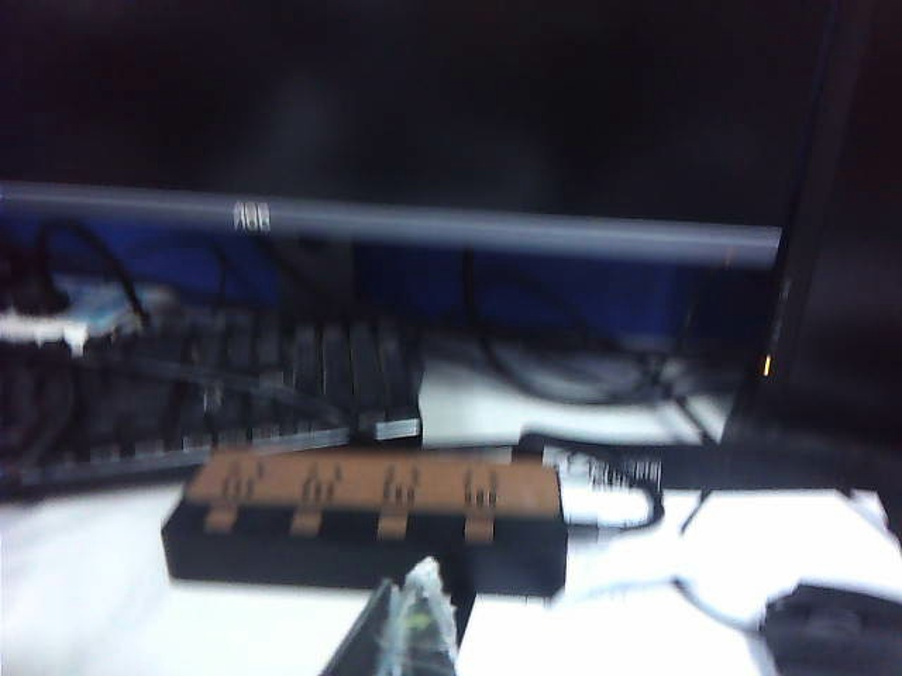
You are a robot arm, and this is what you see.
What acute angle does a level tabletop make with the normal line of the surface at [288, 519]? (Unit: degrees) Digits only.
88
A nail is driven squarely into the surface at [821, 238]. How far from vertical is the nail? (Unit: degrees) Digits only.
85
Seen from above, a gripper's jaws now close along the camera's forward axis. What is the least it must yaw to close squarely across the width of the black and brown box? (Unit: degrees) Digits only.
4
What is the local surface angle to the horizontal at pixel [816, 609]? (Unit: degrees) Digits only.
20
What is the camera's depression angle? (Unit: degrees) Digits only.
26
